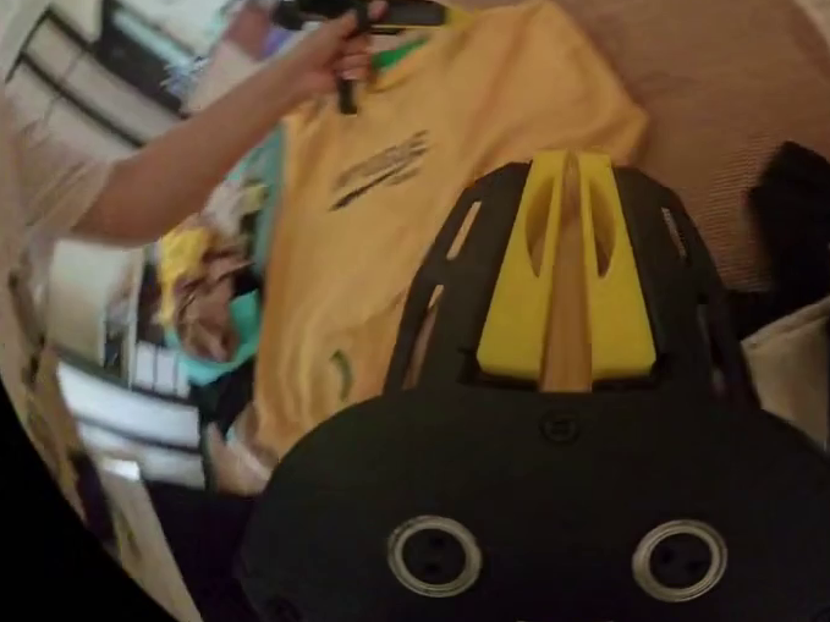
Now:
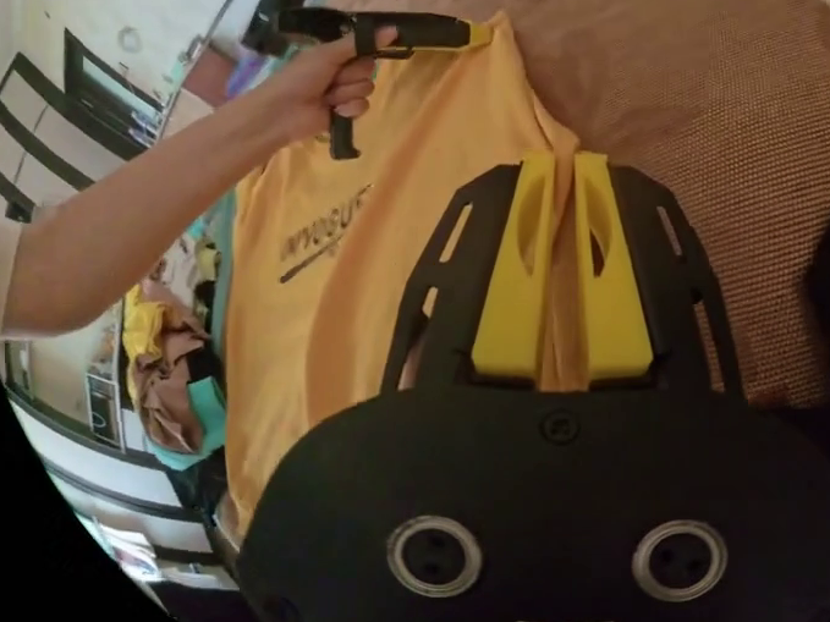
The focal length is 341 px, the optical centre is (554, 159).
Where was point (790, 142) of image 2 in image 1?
[753, 109]
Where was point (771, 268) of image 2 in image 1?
[728, 194]
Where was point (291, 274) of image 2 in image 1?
[344, 202]
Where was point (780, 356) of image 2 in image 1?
[730, 257]
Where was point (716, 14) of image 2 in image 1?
[715, 9]
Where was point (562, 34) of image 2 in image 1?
[593, 16]
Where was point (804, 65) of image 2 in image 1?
[775, 54]
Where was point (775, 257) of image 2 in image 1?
[732, 187]
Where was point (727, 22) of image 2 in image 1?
[722, 17]
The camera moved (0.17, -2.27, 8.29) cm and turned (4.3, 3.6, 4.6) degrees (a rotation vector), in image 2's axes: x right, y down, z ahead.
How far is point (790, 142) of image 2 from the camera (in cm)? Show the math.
Match in image 1: (753, 109)
Lens distortion: too large to triangulate
Depth ≈ 17.2 cm
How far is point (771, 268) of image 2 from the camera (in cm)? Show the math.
Match in image 1: (728, 194)
Lens distortion: too large to triangulate
Depth ≈ 15.0 cm
